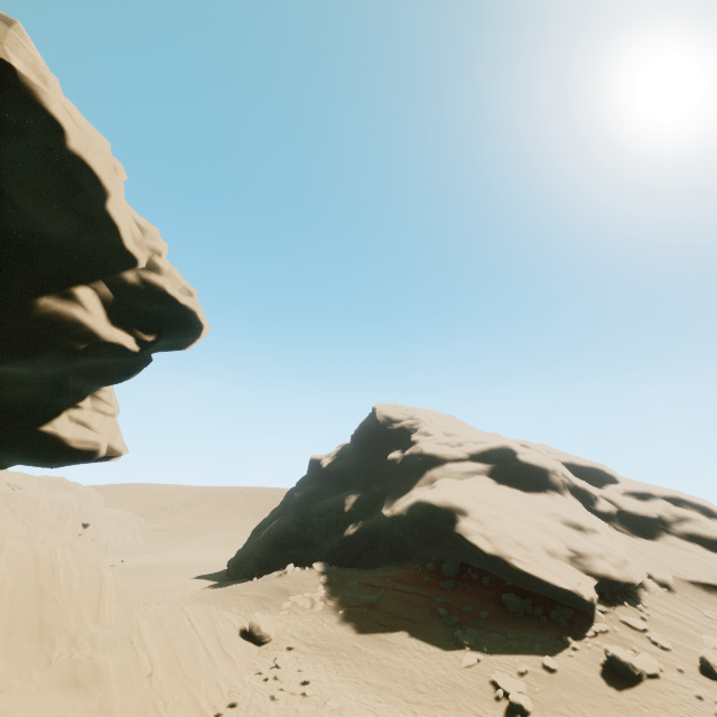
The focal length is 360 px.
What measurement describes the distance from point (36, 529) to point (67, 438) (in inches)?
764

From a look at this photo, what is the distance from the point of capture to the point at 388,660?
17.9m

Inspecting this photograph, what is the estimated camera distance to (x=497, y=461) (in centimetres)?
3338

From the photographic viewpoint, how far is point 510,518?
24.9m

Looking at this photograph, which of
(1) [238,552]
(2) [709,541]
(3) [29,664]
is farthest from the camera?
(1) [238,552]

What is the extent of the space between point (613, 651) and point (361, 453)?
31.9m

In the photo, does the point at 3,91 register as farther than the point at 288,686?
No

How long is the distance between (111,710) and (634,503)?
38271 millimetres

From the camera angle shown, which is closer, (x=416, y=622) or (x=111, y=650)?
(x=111, y=650)

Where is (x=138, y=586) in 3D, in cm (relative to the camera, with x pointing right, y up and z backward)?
(-2232, -2311, -3634)

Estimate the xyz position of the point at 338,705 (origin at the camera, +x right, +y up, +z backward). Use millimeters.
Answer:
(-797, -14100, -14578)

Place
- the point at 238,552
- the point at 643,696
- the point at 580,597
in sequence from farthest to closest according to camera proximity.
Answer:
the point at 238,552 > the point at 580,597 > the point at 643,696

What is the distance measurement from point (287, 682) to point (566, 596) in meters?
14.9

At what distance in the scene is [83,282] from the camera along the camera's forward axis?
26.2 ft

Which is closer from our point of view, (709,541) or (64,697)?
(64,697)

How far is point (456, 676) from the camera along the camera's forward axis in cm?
1605

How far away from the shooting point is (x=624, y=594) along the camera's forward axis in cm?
2142

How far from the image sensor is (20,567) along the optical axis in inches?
494

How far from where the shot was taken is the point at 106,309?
8695 millimetres

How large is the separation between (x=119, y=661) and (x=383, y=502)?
25576 millimetres

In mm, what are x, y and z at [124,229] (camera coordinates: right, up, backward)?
(-5065, 2806, -7773)

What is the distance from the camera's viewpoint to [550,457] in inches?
1369

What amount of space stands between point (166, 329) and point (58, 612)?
1053cm
